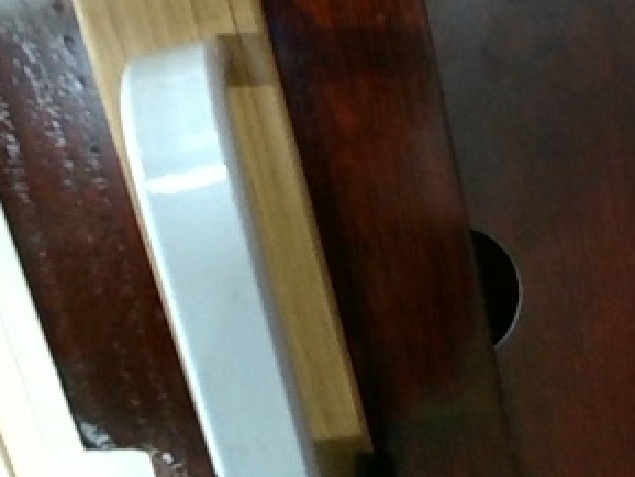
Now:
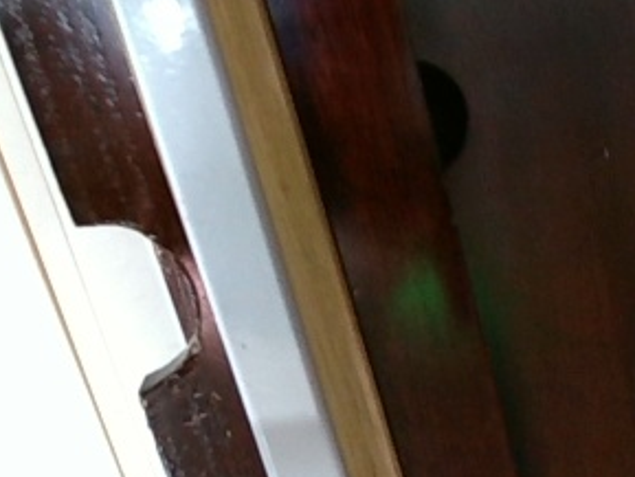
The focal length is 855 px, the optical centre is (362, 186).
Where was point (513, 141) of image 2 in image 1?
[570, 318]
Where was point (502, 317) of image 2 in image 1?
out of view
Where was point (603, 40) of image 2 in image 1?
out of view
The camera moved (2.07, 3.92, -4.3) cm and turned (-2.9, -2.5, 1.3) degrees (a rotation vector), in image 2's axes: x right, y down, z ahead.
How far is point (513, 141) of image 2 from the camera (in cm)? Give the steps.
Match in image 1: (570, 318)
Lens distortion: small
Without the rotation = (570, 318) rotated by (2.9, 2.5, -1.3) degrees = (611, 270)
Shift in y = 270 - 141 = 129 px
Pixels from centre = 270 - 186 = 84 px
Depth = (focal length * move down - pixels from centre * move ahead) / shift = (855 * 3.92 - 84 * (-4.3)) / 129 = (3351.6 - (-361.2)) / 129 = 3712.8 / 129 = 28.8 cm
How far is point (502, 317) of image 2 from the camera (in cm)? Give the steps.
Match in image 1: out of view, so can't triangulate
Estimated depth ≈ 30.5 cm
